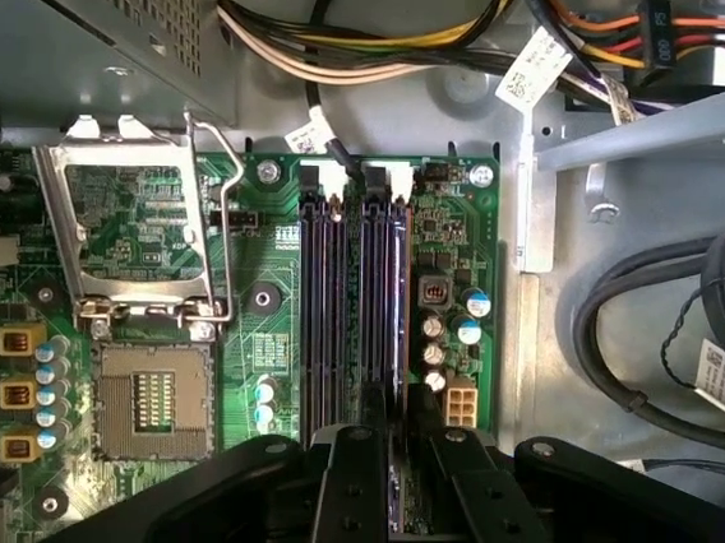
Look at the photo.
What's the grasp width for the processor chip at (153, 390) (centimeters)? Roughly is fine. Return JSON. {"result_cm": 4}
